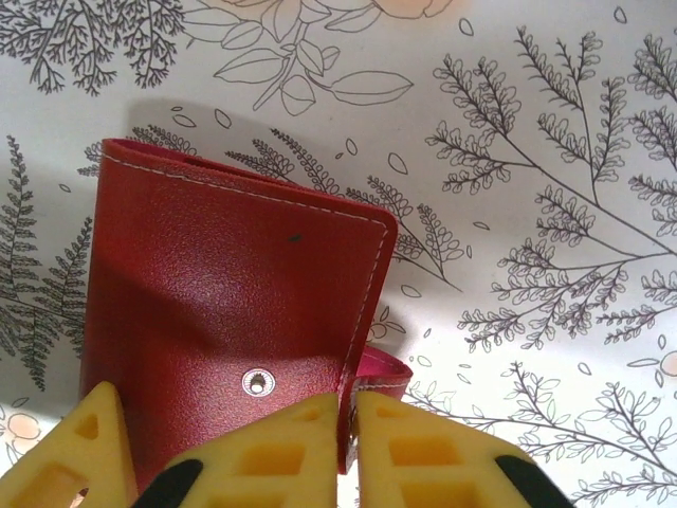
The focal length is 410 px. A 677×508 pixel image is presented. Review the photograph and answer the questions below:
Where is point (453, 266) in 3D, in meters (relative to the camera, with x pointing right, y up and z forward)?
(0.032, -0.004, 0.119)

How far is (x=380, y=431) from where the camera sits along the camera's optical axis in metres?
0.071

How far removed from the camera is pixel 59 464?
0.082 meters

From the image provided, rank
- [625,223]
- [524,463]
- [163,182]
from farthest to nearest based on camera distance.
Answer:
[625,223]
[163,182]
[524,463]

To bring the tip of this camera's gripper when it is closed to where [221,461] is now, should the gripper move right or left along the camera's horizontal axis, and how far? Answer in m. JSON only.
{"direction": "left", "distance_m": 0.020}

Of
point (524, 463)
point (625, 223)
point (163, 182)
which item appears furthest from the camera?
point (625, 223)

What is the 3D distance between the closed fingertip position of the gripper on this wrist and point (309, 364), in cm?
1.8

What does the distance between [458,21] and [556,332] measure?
3.62 inches

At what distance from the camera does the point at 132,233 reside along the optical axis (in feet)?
0.314

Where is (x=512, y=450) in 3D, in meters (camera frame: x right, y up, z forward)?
(0.027, -0.031, 0.065)

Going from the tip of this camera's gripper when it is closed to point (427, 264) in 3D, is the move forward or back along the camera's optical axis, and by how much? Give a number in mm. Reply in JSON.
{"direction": "forward", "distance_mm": 25}

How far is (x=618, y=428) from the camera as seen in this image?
133 mm

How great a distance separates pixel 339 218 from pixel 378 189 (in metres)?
0.021

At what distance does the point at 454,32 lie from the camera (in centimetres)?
10.2

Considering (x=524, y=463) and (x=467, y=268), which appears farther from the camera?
(x=467, y=268)

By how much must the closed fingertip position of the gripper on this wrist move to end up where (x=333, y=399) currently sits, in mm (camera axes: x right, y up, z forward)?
(-3, 6, -9)

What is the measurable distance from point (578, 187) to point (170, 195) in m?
0.105

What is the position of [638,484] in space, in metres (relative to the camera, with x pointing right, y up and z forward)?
(0.101, -0.079, 0.139)

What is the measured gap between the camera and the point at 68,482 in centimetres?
8.4

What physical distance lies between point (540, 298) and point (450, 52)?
73mm

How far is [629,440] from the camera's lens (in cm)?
13.5

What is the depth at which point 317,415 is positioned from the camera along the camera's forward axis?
0.256ft

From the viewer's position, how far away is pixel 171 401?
107 mm

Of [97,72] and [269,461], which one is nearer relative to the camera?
[269,461]

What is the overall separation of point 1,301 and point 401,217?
0.122m

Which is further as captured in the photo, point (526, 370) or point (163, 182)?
point (526, 370)

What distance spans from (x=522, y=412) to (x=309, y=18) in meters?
0.131
